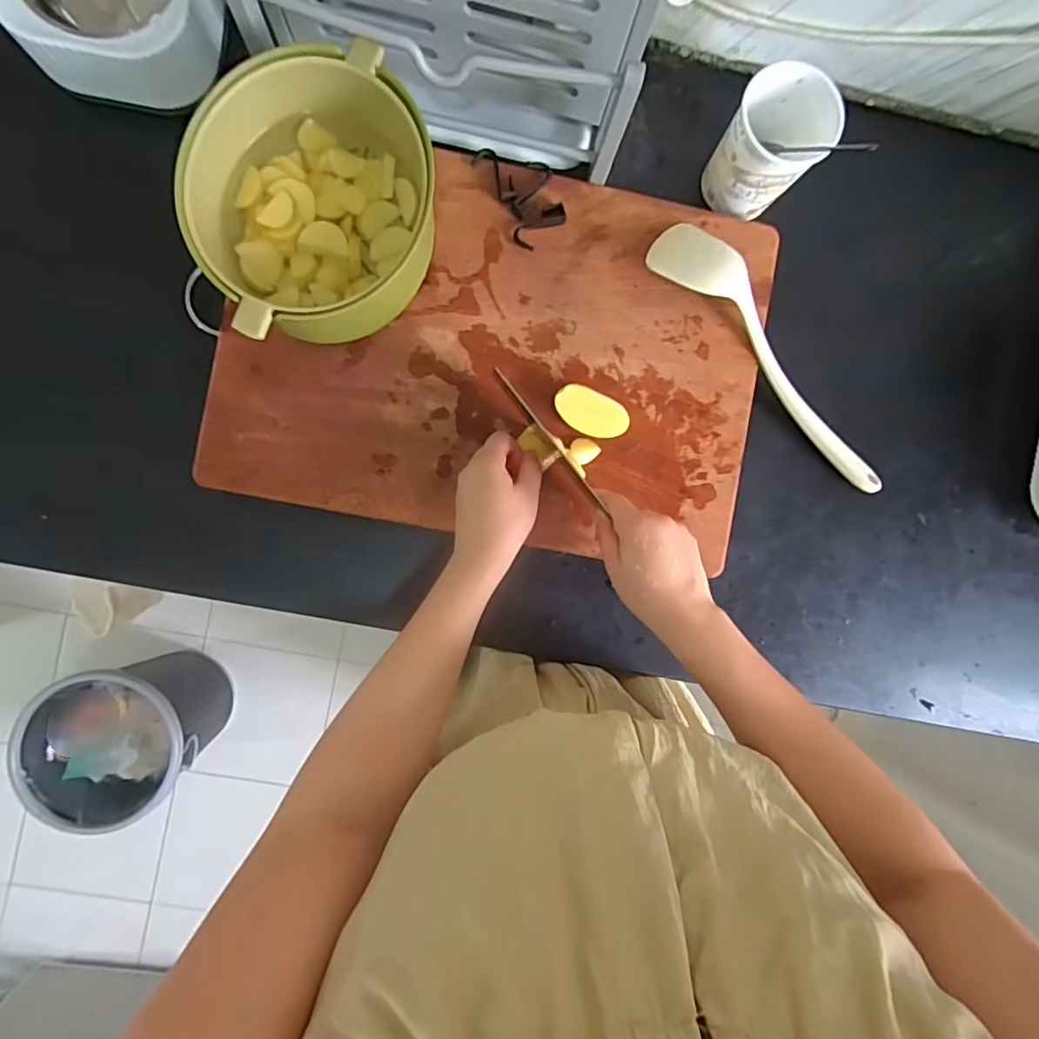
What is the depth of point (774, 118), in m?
0.471
